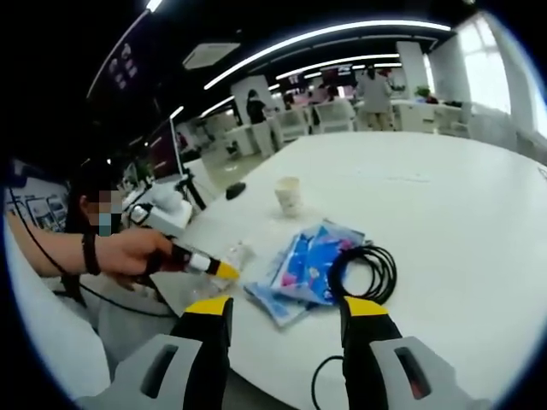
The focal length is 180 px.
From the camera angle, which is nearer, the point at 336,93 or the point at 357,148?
the point at 357,148

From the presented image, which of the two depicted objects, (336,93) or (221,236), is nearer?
(221,236)

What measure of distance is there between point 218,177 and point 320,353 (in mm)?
3542

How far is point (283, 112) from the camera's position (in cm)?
258.5

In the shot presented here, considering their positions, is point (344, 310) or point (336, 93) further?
point (336, 93)

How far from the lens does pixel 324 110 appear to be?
87.99 inches

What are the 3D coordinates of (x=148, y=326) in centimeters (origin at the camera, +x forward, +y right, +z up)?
(22.6, -26.1, -22.3)

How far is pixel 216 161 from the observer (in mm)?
4382

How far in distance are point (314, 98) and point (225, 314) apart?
3403 mm

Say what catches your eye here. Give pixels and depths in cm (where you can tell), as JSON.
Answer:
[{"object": "black cable coil", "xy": [363, 272]}, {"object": "bottle", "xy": [238, 254], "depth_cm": 33.5}]

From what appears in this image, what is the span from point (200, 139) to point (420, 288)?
545.9 centimetres

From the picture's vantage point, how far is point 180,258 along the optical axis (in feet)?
0.793

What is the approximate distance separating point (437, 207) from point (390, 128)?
8.867 feet

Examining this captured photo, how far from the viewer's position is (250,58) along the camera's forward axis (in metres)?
3.037

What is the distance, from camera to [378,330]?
0.210ft

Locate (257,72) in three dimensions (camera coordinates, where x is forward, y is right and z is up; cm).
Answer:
(380.7, -66.6, 383.6)

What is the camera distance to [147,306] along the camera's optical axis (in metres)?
0.270

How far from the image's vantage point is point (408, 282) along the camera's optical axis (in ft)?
0.713
